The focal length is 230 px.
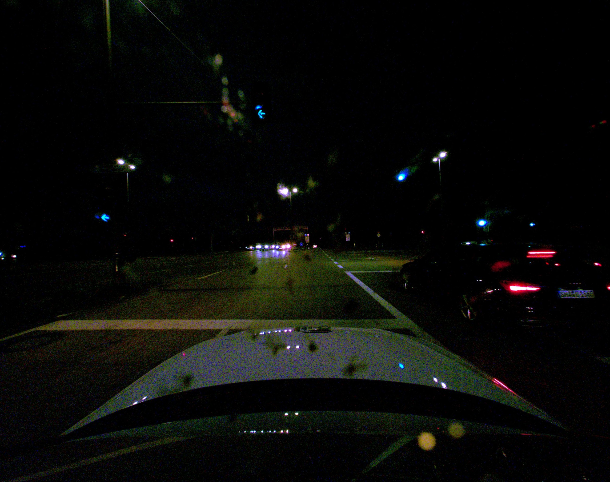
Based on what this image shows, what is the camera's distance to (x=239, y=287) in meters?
8.13

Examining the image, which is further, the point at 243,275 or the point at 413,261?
the point at 243,275

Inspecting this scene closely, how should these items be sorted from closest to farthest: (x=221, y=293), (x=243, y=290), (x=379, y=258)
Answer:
(x=221, y=293), (x=243, y=290), (x=379, y=258)

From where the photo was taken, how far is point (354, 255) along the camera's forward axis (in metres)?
25.3

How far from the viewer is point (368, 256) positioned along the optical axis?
23.7 metres

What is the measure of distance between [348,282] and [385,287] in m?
1.43

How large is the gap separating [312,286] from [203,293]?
351cm

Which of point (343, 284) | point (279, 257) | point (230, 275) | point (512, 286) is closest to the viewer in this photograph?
point (512, 286)

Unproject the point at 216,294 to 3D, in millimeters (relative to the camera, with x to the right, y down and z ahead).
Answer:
(-2866, 1659, 7021)

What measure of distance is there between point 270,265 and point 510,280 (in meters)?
14.2

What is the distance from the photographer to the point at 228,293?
7128 millimetres

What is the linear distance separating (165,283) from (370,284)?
7867 mm

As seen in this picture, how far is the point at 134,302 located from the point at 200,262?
15.6 meters

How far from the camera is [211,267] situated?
608 inches

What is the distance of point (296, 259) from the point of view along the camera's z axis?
884 inches

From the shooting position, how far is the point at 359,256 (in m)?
24.0

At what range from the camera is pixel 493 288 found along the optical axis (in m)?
3.62

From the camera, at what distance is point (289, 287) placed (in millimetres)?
7879

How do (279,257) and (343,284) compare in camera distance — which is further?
(279,257)

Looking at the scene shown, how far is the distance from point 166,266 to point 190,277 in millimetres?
7950

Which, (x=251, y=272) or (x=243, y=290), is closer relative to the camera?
(x=243, y=290)

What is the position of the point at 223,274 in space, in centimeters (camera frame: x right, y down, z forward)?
(-437, 176, 1159)

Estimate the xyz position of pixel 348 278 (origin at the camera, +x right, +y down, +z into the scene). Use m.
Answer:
(1.69, 1.62, 9.75)
